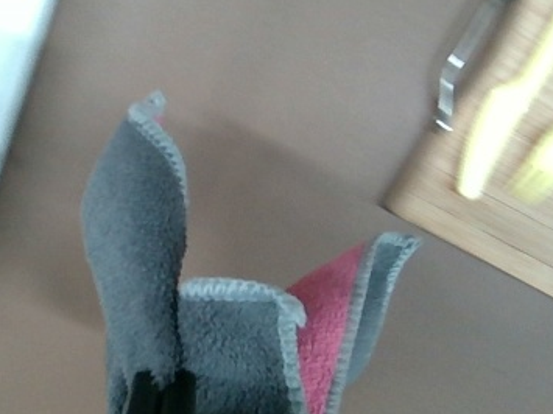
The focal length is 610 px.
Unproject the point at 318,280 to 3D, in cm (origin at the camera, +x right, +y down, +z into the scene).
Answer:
(1.4, 2.5, 21.1)

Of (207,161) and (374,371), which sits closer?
(207,161)

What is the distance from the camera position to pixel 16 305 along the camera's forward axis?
41.4cm

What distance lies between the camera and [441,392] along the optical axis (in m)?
0.474

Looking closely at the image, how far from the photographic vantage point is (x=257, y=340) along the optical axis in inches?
5.92

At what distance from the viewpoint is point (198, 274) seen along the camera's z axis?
0.427m

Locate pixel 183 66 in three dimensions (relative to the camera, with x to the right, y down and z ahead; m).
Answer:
(-0.061, -0.092, 0.389)

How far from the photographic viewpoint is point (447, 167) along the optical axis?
1.373 feet

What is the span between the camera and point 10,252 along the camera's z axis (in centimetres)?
40.4

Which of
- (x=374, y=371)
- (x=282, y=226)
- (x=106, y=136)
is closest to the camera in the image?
(x=106, y=136)

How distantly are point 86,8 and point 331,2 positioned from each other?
0.513ft

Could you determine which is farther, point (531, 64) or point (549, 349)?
point (549, 349)

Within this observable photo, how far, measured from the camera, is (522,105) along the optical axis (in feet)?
1.348

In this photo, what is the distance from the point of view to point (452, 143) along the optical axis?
1.363ft

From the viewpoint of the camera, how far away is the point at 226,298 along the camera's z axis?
150mm

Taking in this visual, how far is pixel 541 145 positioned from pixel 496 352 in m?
0.158

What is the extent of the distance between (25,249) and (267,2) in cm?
23.4

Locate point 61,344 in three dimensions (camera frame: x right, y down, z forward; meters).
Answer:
(-0.157, 0.101, 0.425)

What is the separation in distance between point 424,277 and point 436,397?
9.8cm

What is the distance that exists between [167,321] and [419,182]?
0.296m

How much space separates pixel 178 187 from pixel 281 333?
5.1cm

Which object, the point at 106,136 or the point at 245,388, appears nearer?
the point at 245,388

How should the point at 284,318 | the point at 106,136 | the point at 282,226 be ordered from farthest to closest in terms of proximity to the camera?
the point at 282,226 → the point at 106,136 → the point at 284,318
